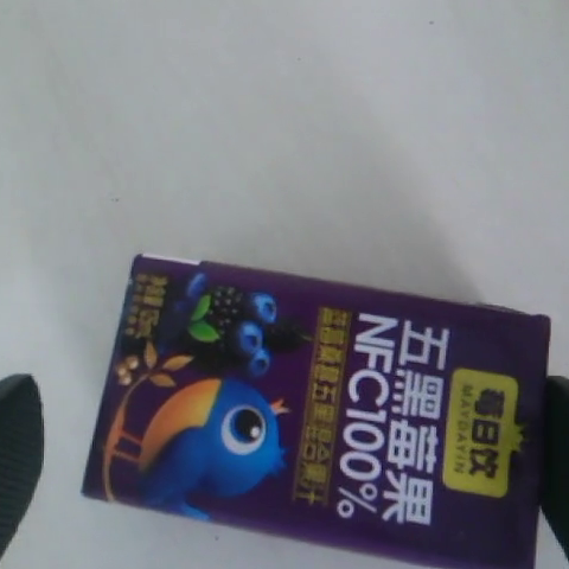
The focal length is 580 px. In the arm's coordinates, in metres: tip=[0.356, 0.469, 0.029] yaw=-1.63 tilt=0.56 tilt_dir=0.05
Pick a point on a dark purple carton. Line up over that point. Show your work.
Dark purple carton: at (319, 415)
Spot straight below the gripper: (290, 414)
Gap right in the image ~ 0.006 m
Gap up in the image ~ 0.000 m
Image right, in the arm's axes = (cos(yaw), sin(yaw)) = (cos(-1.63), sin(-1.63)) = (-0.059, -0.998)
Image up, in the arm's axes = (-sin(yaw), cos(yaw)) = (0.998, -0.059)
Move = gap right * image right + gap up * image up = 0.006 * (-0.059, -0.998) + 0.000 * (0.998, -0.059) = (0.000, -0.006) m
Goal = tip + move = (0.356, 0.469) + (0.000, -0.006) = (0.356, 0.463) m
Distance to move = sqrt(0.000**2 + (-0.006)**2) = 0.006 m
Lined up to begin with (within 0.02 m)? 0.006 < 0.02, so yes
